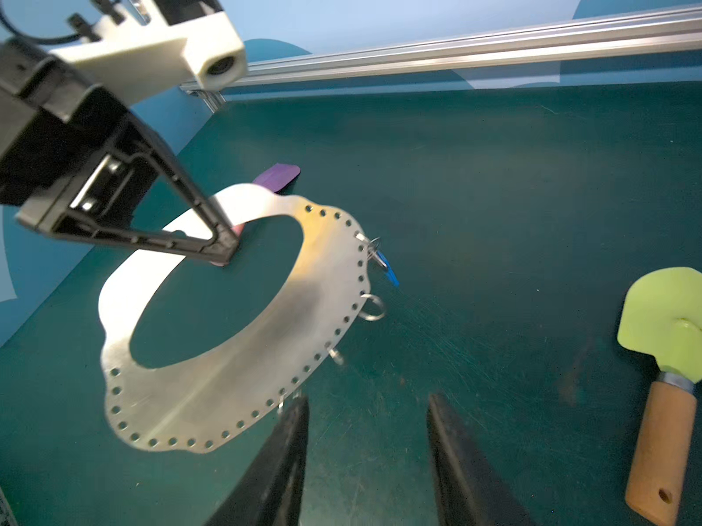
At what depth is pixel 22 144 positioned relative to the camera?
12.2 centimetres

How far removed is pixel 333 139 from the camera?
518mm

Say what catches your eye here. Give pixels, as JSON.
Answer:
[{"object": "keyring", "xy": [382, 306]}]

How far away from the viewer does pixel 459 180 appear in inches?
14.86

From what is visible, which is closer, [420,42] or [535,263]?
[535,263]

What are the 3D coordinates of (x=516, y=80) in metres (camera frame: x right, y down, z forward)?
(0.252, -0.260, 0.419)

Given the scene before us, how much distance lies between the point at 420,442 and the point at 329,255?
0.17 metres

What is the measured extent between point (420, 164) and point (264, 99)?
48.0 cm

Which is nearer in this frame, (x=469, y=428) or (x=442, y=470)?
(x=442, y=470)

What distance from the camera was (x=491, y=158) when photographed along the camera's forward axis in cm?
37.6

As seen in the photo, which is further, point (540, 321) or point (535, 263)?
point (535, 263)

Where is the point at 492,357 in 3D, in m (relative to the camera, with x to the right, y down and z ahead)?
(0.128, 0.079, 0.267)

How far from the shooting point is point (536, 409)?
0.24 m

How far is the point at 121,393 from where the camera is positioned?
0.20 m

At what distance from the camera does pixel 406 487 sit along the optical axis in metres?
0.24

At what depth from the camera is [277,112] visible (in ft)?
2.10

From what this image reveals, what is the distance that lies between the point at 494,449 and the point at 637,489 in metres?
0.08

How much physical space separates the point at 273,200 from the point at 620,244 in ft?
1.05
